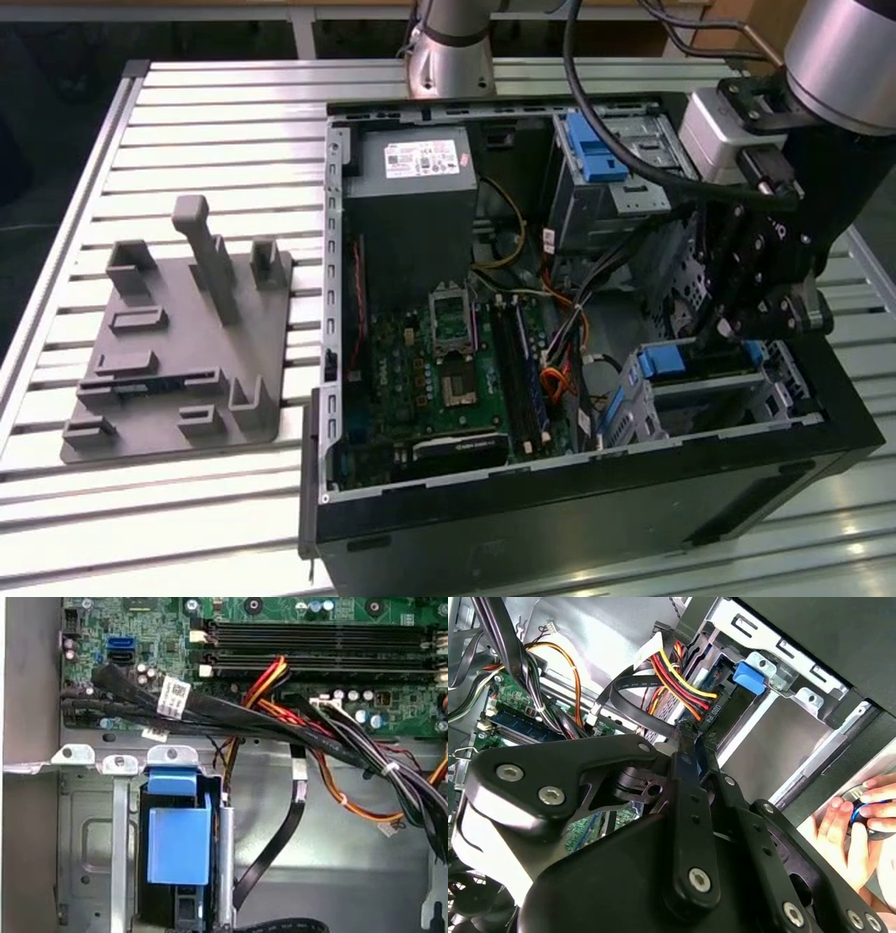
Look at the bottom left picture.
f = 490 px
Query: Give me the range from the camera to the spot at (349, 900). [centimeters] Reply in plain English.
Result: Its depth is about 33.1 centimeters.
Query: Which sits further from the lens, the spot at (278, 816) or the spot at (2, 612)? Reply in plain English.
Result: The spot at (278, 816) is further.
Query: how much farther is the spot at (15, 837) compared to the spot at (166, 839)
[centimeters] Reply in plain English.
Result: Roughly 6.1 centimeters farther from the camera.
Query: From this vantage point, how far off is the spot at (113, 743)? [centimeters] Reply in plain English.
Result: Approximately 30.7 centimeters.
Query: If I'm looking through this camera, how far away is the spot at (38, 812)? [centimeters] Reply in plain English.
Result: It's about 26.3 centimeters away.
